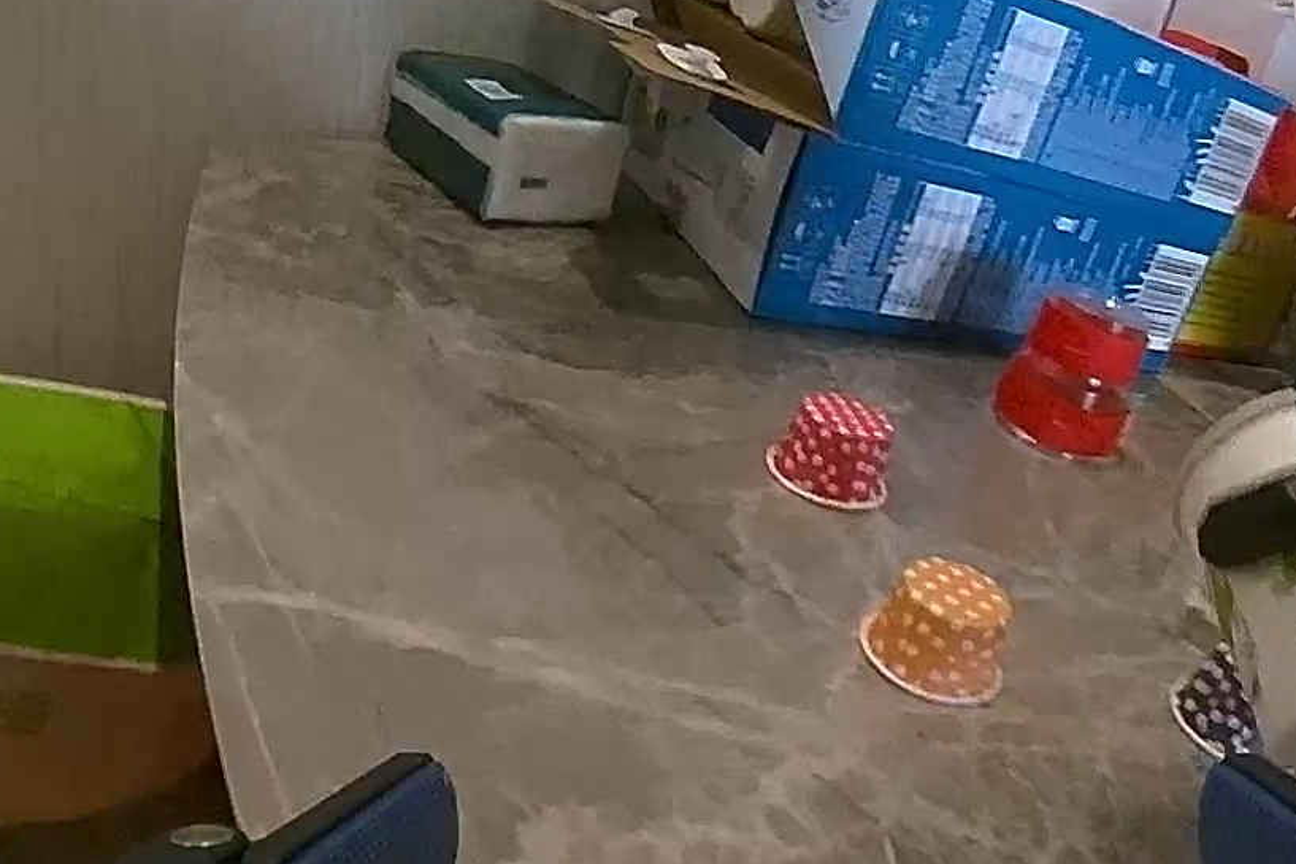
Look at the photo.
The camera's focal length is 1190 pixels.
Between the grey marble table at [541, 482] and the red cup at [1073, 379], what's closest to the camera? the grey marble table
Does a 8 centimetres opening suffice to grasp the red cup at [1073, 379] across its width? yes
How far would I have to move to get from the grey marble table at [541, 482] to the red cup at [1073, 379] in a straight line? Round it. 11 inches
